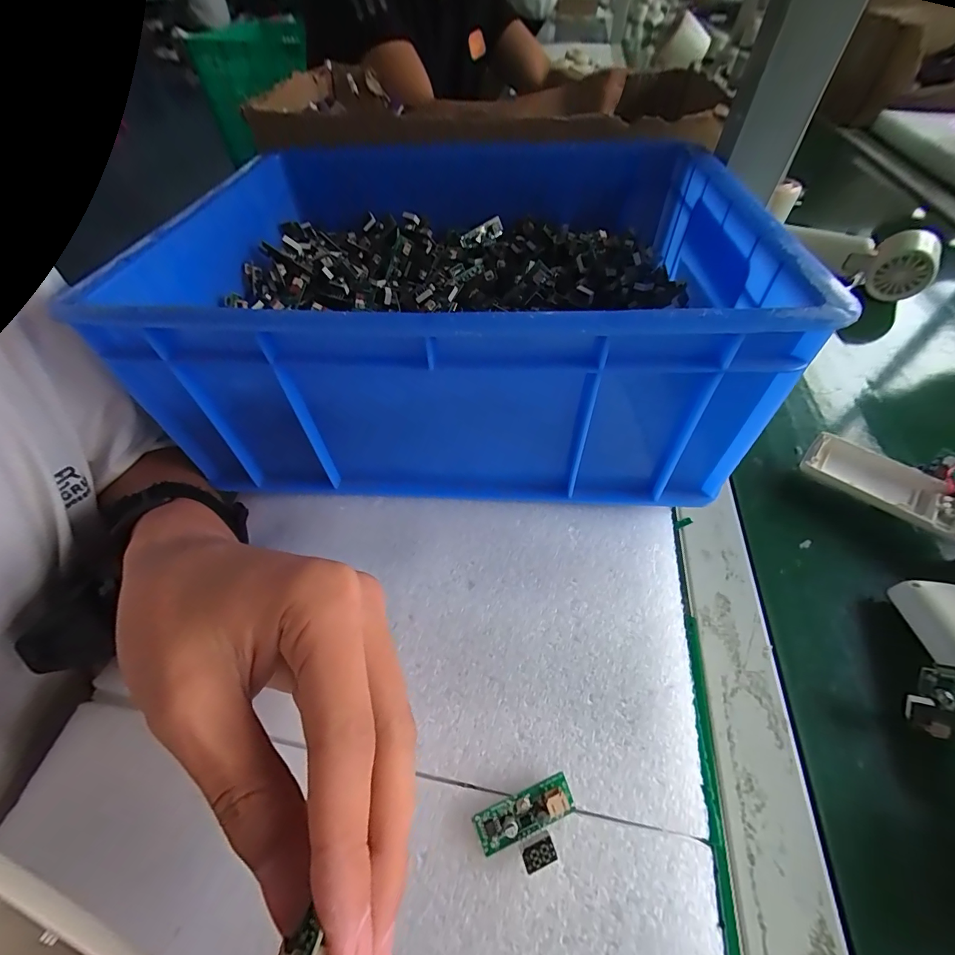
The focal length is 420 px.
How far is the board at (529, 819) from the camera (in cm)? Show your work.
Endpoints: (478, 838), (571, 792)
Physical size ≈ 3.9 cm
Size in the image = √((571 - 478)² + (838 - 792)²) = 104 px
Distance = focal length × physical size / size in the image = 420 × 3.9 / 104 = 15.8 cm
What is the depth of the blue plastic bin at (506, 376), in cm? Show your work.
Endpoints: (54, 311), (858, 311)
Physical size ≈ 56.2 cm
Size in the image = 858 - 54 = 804 px
Distance = focal length × physical size / size in the image = 420 × 56.2 / 804 = 29.4 cm
